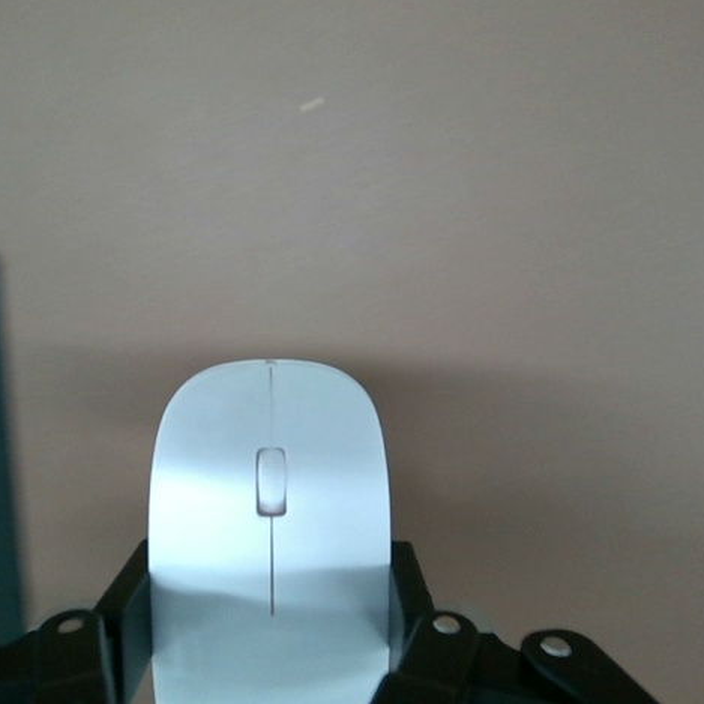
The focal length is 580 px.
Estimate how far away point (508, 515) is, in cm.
23.9
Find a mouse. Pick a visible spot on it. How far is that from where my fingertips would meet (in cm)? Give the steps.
Where the fingertips would meet: pixel (274, 570), depth: about 16.4 cm
Mouse: pixel (267, 527), depth: about 13.4 cm
Ahead = object depth - fingertip depth = 13.4 - 16.4 = -3.0 cm
Right of the fingertips: about 0.0 cm
Down from the fingertips: about -2.1 cm
Straight-line distance = sqrt(ahead^2 + right^2 + down^2) = sqrt((-3.0)^2 + 0.0^2 + (-2.1)^2) = 3.7 cm
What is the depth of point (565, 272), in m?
0.228
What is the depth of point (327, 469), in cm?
13.8
